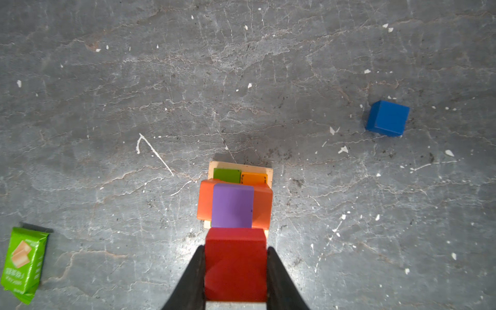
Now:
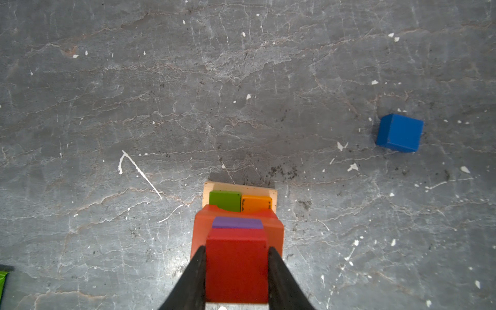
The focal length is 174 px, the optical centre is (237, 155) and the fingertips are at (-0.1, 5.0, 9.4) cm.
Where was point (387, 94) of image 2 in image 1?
[378, 82]
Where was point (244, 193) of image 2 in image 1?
[244, 170]
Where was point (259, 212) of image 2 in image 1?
[256, 185]
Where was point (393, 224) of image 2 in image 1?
[378, 201]
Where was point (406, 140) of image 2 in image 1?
[393, 125]
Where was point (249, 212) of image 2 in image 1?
[247, 185]
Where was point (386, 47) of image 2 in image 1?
[380, 37]
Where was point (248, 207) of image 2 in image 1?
[247, 181]
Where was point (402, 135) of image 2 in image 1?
[389, 121]
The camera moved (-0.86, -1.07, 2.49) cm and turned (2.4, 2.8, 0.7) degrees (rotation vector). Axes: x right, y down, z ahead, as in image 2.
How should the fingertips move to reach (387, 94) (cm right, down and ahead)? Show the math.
Match in image 1: (378, 82)
Lens distortion: small
With the camera's turn undone = (378, 82) rotated by (-2.4, -2.8, -0.7) degrees = (362, 91)
Parallax in x = 362 - 387 = -25 px
Pixels from centre = 362 - 237 = 125 px
Depth = (focal length × move right - pixels from centre × move ahead) / parallax = (174 × (-0.86) - 125 × 2.49) / (-25) = (-149.64 - 311.25) / (-25) = -460.89 / (-25) = 18.4 cm
Right of the camera ≈ 15.9 cm
Down from the camera ≈ -6.1 cm
Offset = (right, down, depth) - fingertips = (15.9, -6.1, 18.4) - (-0.1, 5.0, 9.4) = (16.0, -11.1, 9.0) cm
Between the fingers? no
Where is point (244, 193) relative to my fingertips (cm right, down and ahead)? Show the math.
Match in image 1: (244, 170)
Lens distortion: small, but non-square pixels can throw off triangulation
Depth ≈ 17.1 cm
Right of the camera ≈ 0.7 cm
Down from the camera ≈ 3.5 cm
Offset = (right, down, depth) - fingertips = (0.7, 3.5, 17.1) - (-0.1, 5.0, 9.4) = (0.8, -1.5, 7.7) cm
Between the fingers? no
